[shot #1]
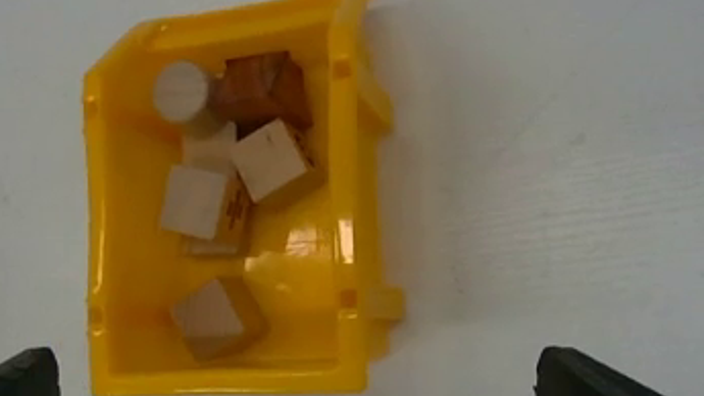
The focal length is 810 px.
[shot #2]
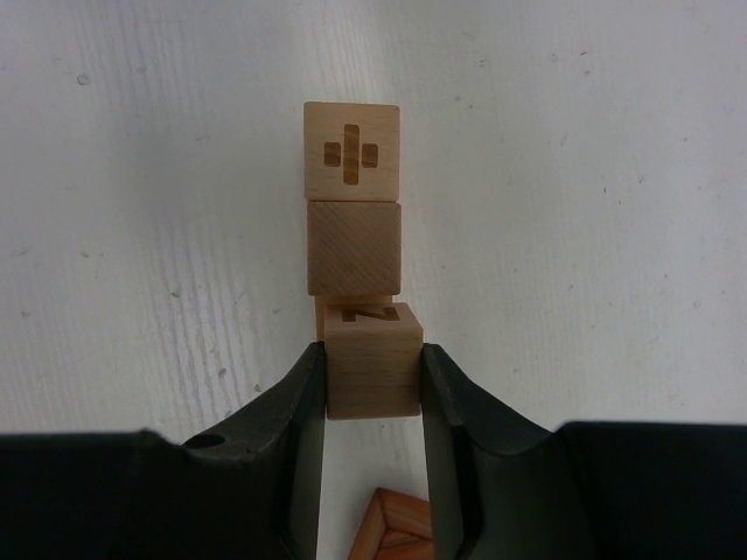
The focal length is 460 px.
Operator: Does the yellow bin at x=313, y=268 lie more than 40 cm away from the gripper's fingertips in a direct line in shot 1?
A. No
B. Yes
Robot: A. No
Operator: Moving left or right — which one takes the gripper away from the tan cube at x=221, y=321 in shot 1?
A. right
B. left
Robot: A. right
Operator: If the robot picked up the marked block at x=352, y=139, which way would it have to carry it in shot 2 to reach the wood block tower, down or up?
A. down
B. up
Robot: A. down
